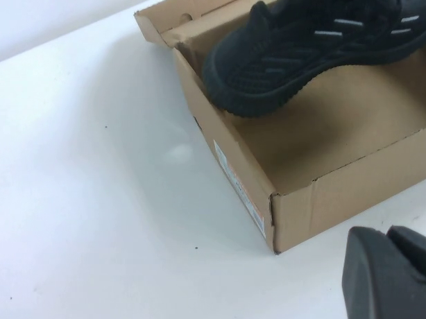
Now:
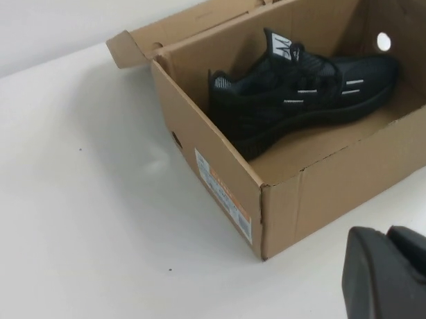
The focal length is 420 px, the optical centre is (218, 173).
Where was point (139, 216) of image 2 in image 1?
[159, 200]
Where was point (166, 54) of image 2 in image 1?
[188, 40]
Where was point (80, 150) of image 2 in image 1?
[105, 128]
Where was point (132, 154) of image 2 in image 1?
[154, 135]
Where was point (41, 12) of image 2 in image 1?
out of view
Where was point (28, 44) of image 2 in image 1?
[56, 12]
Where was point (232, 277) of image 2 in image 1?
[244, 268]
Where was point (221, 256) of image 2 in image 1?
[236, 245]
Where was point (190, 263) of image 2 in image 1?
[205, 251]
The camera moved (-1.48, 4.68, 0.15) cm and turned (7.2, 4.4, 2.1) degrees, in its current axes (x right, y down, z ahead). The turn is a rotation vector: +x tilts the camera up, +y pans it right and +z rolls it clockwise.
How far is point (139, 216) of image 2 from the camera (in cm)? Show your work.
Same point in image 1: (159, 200)
Lens distortion: small
With the camera's turn undone = (159, 200) rotated by (-7.2, -4.4, -2.1) degrees = (126, 257)
Disparity in y = 257 - 216 = 41 px
Pixels from centre = 257 - 173 = 84 px
Depth = (focal length × move down - pixels from centre × move ahead) / disparity = (420 × 4.68 - 84 × 0.15) / 41 = (1965.6 - 12.6) / 41 = 1953 / 41 = 47.6 cm
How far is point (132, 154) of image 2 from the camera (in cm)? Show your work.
Same point in image 1: (154, 135)
Lens distortion: small
With the camera's turn undone = (154, 135) rotated by (-7.2, -4.4, -2.1) degrees = (120, 191)
Disparity in y = 191 - 154 = 37 px
Pixels from centre = 191 - 173 = 18 px
Depth = (focal length × move down - pixels from centre × move ahead) / disparity = (420 × 4.68 - 18 × 0.15) / 37 = (1965.6 - 2.7) / 37 = 1962.9 / 37 = 53.1 cm
